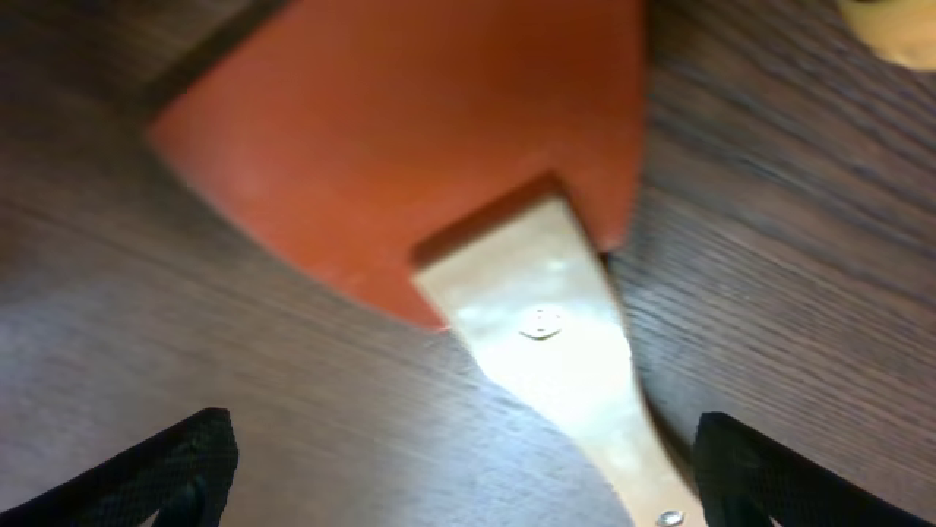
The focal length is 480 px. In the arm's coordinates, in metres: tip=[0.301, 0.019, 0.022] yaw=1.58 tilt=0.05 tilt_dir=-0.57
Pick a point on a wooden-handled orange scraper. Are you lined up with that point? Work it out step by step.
Wooden-handled orange scraper: at (407, 133)
Where the gripper would land: (467, 334)
Offset right in the picture ≈ -0.011 m
Offset up in the picture ≈ 0.055 m
Picture right, in the arm's axes = (cos(yaw), sin(yaw)) = (cos(1.58), sin(1.58)) = (-0.009, 1.000)
Picture up, in the arm's axes = (-sin(yaw), cos(yaw)) = (-1.000, -0.009)
Move = offset right × picture right + offset up × picture up = -0.011 × (-0.009, 1.000) + 0.055 × (-1.000, -0.009) = (-0.055, -0.011) m
Target = tip + move = (0.301, 0.019) + (-0.055, -0.011) = (0.246, 0.008) m
Length of the move = √((-0.055)² + (-0.011)²) = 0.056 m
Lined up (within 0.02 m)? 0.056 ≥ 0.02, so no
